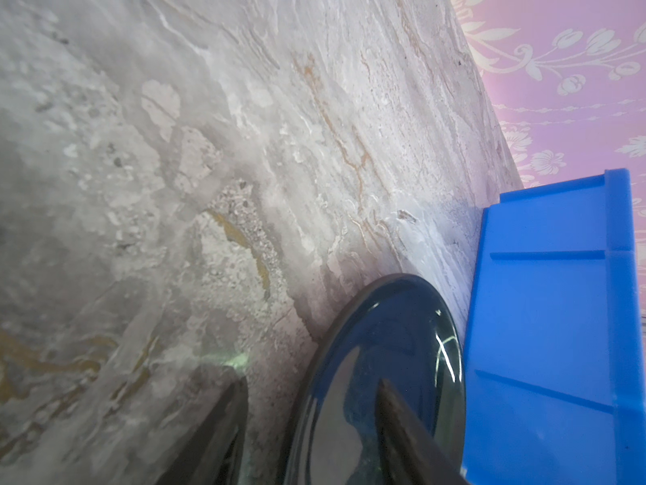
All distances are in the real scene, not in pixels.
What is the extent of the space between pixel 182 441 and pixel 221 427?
0.026m

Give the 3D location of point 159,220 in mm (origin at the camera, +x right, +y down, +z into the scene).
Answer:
(-51, -7, 82)

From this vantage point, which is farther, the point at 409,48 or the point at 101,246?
the point at 409,48

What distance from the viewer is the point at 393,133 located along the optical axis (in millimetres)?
175

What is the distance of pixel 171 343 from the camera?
0.274ft

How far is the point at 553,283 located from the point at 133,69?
270 millimetres

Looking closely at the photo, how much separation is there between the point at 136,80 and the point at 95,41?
0.012 metres

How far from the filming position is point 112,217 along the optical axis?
2.91 inches

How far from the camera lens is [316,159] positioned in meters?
0.128

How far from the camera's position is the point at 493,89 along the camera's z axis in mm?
346

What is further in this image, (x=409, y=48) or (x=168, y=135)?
(x=409, y=48)

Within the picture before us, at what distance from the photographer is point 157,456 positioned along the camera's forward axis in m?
0.080

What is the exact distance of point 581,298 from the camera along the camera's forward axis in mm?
191

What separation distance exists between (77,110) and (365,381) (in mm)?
141

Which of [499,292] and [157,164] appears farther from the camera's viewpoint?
[499,292]

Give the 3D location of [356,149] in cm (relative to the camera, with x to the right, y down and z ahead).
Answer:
(1.8, -4.8, 14.9)

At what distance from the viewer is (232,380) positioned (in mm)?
97
